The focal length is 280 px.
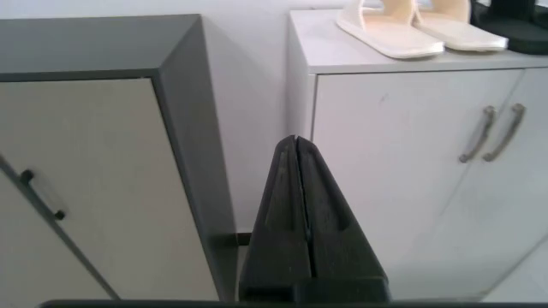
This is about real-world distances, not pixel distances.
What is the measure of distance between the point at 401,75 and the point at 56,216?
0.516 metres

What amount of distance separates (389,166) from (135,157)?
347mm

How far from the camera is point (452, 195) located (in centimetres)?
43.2

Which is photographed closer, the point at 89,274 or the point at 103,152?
the point at 103,152

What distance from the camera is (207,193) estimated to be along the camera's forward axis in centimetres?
51.1

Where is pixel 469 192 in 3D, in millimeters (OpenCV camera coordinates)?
(304, 51, 431)

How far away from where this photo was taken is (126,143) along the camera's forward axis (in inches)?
13.94

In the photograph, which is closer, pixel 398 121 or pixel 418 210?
pixel 398 121

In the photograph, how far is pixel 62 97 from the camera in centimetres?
31.5

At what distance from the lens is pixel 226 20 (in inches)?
20.27

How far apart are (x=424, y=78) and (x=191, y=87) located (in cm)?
32.0

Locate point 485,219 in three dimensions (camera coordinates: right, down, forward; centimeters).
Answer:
(36.3, 10.3, 47.4)

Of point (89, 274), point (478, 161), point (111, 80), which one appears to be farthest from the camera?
point (89, 274)

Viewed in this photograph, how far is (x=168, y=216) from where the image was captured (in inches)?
17.25

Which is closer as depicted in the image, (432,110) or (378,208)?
(432,110)

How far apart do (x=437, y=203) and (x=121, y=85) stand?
0.474 metres

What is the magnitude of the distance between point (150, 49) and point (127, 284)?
0.462m

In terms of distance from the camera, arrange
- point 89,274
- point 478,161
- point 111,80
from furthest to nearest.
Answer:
point 89,274 → point 478,161 → point 111,80

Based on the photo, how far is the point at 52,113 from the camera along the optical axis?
0.326m

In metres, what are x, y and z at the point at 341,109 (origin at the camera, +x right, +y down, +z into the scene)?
(0.083, -0.060, 0.343)

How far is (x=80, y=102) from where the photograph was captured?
1.046 feet

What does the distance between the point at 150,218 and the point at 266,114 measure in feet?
1.066

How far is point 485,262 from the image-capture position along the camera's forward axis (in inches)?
22.07
